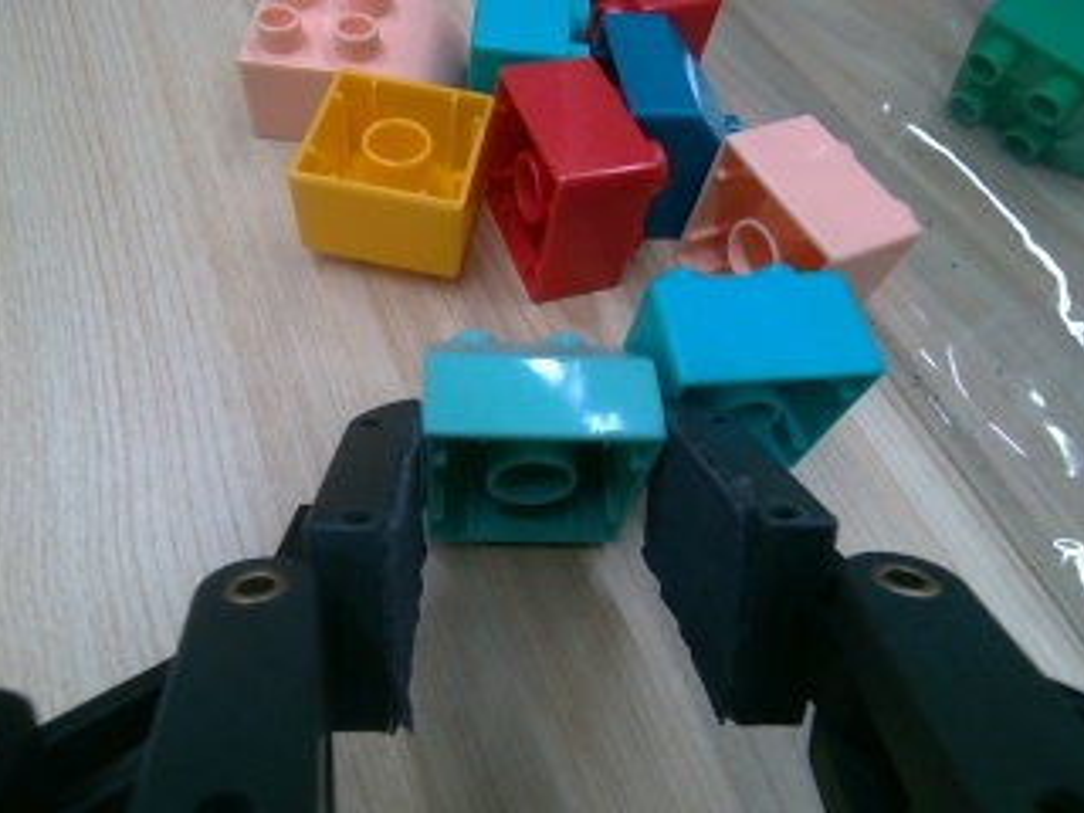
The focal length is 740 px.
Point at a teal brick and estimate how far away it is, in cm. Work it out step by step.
Position in the image: (540, 445)
Edges: (428, 442), (662, 442)
Size in pixels = 662 - 428 = 234 px
Real size ≈ 2.7 cm
Distance = focal length × real size / size in pixels = 740 × 2.7 / 234 = 8.5 cm
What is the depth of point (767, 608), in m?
0.072
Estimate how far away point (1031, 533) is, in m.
0.130
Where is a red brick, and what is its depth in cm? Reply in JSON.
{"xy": [574, 167], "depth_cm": 12.3}
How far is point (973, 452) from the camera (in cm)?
13.7
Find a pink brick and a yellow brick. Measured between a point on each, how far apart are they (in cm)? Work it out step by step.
Pink brick: pixel (801, 211), depth ≈ 12.1 cm
Yellow brick: pixel (387, 167), depth ≈ 13.4 cm
Difference in the image plane ≈ 7.1 cm
Depth difference = 13.4 - 12.1 = 1.3 cm
Distance = √(difference in the image plane² + depth difference²) = √(7.1² + 1.3²) = 7.2 cm
